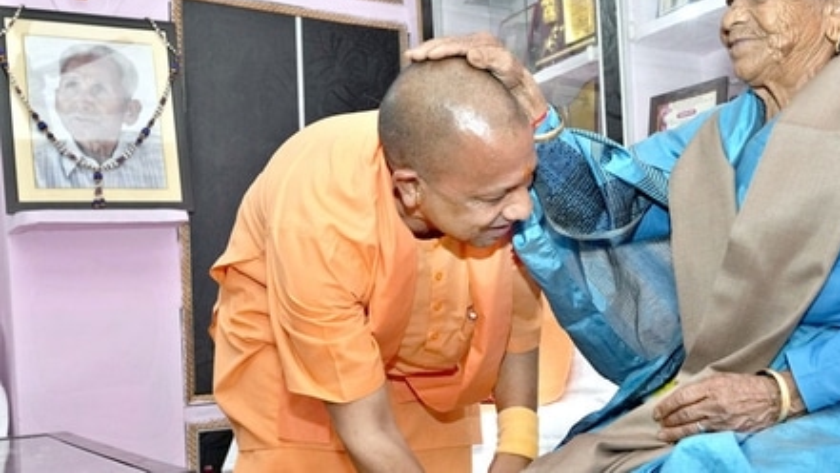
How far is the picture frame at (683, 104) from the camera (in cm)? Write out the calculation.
Opposite edges: (649, 116), (728, 91)
Physical size: about 23.8 cm
Size in the image = sqrt((728 - 649)^2 + (116 - 91)^2) = 83 px
Focal length: about 1030 px
Distance from the camera = focal length * physical size / size in the image = 1030 * 23.8 / 83 = 295.3 cm
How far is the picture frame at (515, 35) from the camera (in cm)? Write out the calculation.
Opposite edges: (529, 6), (528, 66)
Physical size: about 22.8 cm
Size in the image = sqrt((529 - 528)^2 + (66 - 6)^2) = 60 px
Distance from the camera = focal length * physical size / size in the image = 1030 * 22.8 / 60 = 391.4 cm
